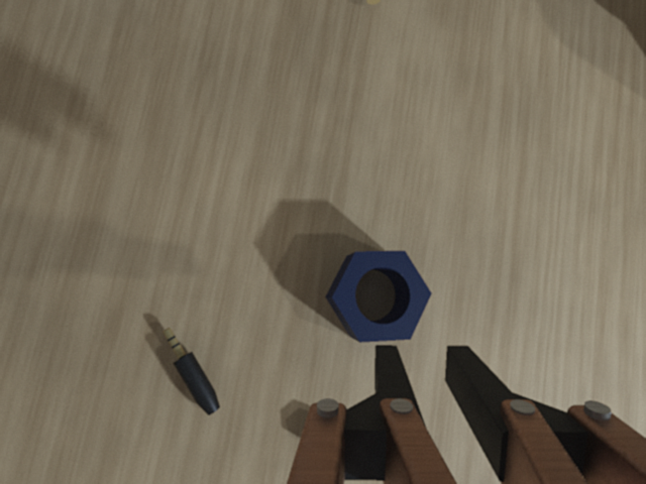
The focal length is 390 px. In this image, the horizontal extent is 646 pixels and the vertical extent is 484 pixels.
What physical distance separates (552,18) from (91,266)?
275mm

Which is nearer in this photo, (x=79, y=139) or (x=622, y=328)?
(x=79, y=139)

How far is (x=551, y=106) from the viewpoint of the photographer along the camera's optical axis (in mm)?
216

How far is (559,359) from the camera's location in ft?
0.651

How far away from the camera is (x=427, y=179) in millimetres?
200

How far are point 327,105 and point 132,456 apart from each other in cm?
18.2

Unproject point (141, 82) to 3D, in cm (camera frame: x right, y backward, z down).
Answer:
(-8.6, -18.6, -7.6)

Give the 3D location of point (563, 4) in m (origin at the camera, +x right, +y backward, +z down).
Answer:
(0.139, -0.226, -0.137)

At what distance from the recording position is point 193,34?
0.632 ft

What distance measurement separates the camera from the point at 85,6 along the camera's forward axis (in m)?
0.187

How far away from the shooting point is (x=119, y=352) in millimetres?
170

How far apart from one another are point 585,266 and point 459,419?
0.343 ft

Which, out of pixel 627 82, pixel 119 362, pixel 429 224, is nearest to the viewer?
pixel 119 362

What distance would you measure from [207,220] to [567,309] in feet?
0.612

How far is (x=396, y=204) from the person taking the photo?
196mm

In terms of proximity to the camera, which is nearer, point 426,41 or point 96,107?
point 96,107

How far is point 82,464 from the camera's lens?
0.163 metres
